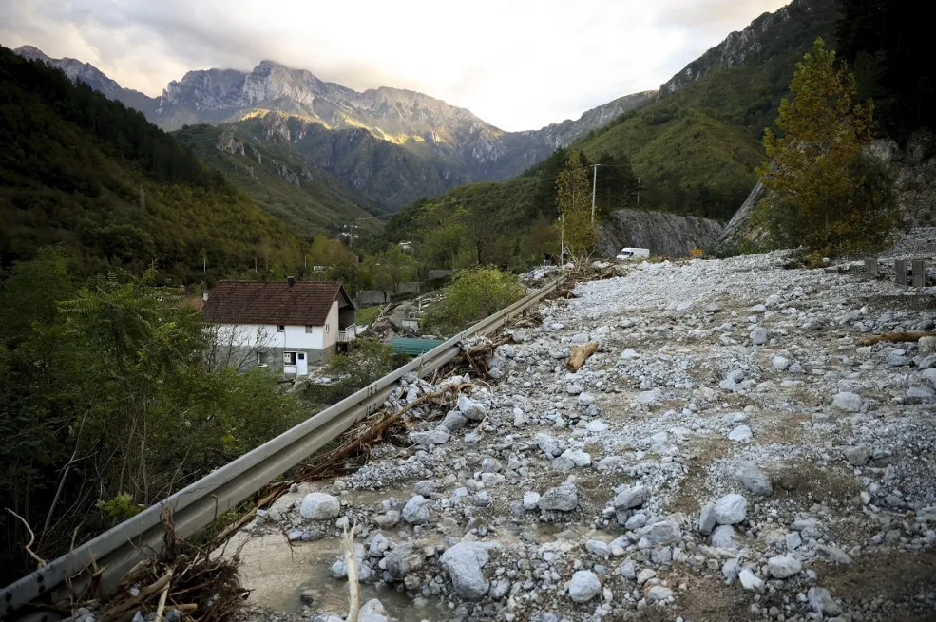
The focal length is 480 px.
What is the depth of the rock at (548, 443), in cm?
359.6
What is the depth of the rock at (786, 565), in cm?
204.9
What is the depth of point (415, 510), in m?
2.770
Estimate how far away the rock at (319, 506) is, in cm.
280.9
